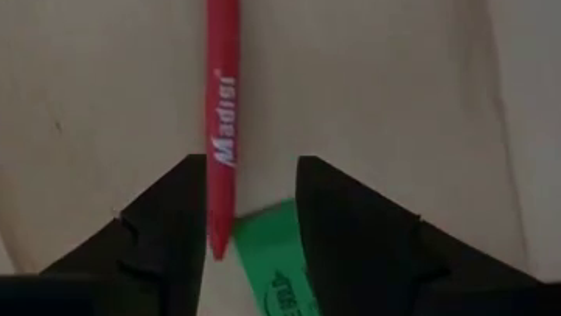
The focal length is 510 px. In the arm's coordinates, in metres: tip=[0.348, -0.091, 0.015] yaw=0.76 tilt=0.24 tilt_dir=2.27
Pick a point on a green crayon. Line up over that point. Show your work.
Green crayon: at (278, 285)
Spot straight below the gripper: (252, 157)
Offset right in the image ≈ 0.008 m
Offset up in the image ≈ -0.037 m
Image right, in the arm's axes = (cos(yaw), sin(yaw)) = (cos(0.76), sin(0.76)) = (0.725, 0.689)
Image up, in the arm's axes = (-sin(yaw), cos(yaw)) = (-0.689, 0.725)
Move = offset right · image right + offset up · image up = 0.008 · (0.725, 0.689) + (-0.037) · (-0.689, 0.725) = (0.031, -0.021) m
New position = tip + move = (0.348, -0.091) + (0.031, -0.021) = (0.379, -0.112) m
Length of the move = √(0.031² + (-0.021)²) = 0.037 m
Lined up already (within 0.02 m)? 0.037 ≥ 0.02, so no
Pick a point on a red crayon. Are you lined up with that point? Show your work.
Red crayon: at (221, 77)
Spot straight below the gripper: (252, 157)
Offset right in the image ≈ -0.008 m
Offset up in the image ≈ 0.022 m
Image right, in the arm's axes = (cos(yaw), sin(yaw)) = (cos(0.76), sin(0.76)) = (0.725, 0.689)
Image up, in the arm's axes = (-sin(yaw), cos(yaw)) = (-0.689, 0.725)
Move = offset right · image right + offset up · image up = -0.008 · (0.725, 0.689) + 0.022 · (-0.689, 0.725) = (-0.021, 0.010) m
New position = tip + move = (0.348, -0.091) + (-0.021, 0.010) = (0.327, -0.081) m
Length of the move = √((-0.021)² + 0.010²) = 0.023 m
Lined up (within 0.02 m)? 0.023 ≥ 0.02, so no
